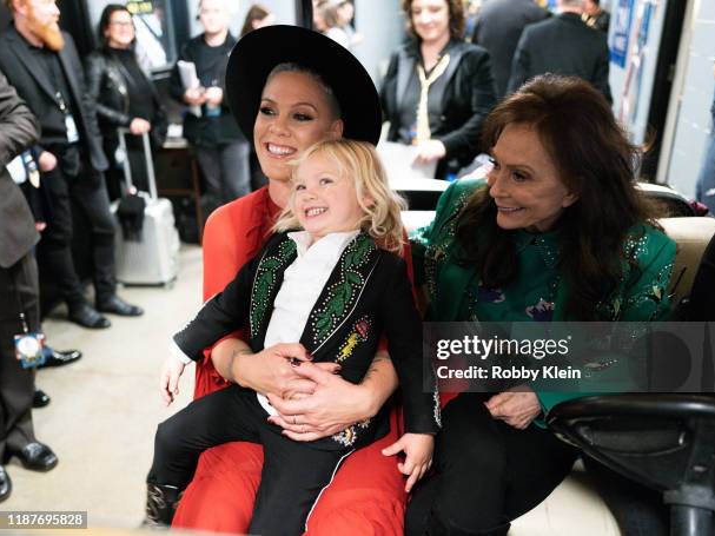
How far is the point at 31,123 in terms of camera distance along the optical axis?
2.07 m

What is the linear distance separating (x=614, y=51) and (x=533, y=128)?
2979 mm

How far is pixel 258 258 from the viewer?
1279mm

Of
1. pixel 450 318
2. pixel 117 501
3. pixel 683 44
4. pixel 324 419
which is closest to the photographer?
pixel 324 419

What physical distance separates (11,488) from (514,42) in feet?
9.07

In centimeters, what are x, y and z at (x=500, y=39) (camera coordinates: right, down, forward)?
(67, -107, 300)

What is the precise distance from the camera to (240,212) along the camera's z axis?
4.55 feet

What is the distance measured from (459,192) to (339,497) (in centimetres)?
76

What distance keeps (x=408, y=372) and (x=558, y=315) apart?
0.34m

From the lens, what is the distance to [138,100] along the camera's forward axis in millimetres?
2802

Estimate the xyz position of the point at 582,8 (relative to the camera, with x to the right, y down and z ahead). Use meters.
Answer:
(0.80, -0.92, 2.26)

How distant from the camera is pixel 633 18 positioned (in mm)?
3504

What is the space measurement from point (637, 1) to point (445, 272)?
2.69 m

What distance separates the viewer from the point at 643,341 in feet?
4.26

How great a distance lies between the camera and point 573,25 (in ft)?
6.57

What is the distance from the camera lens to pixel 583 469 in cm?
146

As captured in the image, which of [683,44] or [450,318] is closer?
[450,318]

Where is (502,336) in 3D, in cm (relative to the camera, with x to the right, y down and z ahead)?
(31, 14, 135)

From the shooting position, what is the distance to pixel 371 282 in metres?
1.20

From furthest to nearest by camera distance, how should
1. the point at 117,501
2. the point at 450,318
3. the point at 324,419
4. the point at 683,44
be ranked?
the point at 683,44, the point at 117,501, the point at 450,318, the point at 324,419

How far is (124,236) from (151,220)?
19 cm

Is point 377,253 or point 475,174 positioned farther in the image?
point 475,174

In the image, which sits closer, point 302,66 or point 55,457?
point 302,66
